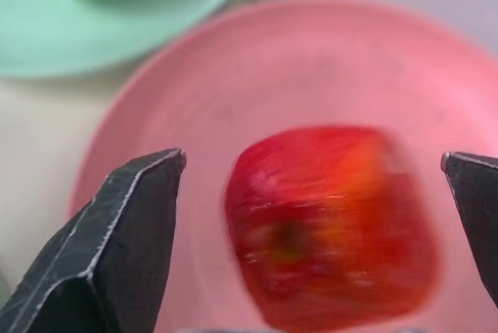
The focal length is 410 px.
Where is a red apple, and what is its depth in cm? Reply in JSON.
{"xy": [330, 225], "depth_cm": 9.7}
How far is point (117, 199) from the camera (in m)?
0.07
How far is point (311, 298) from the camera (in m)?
0.10
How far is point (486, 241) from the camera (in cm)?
8.5
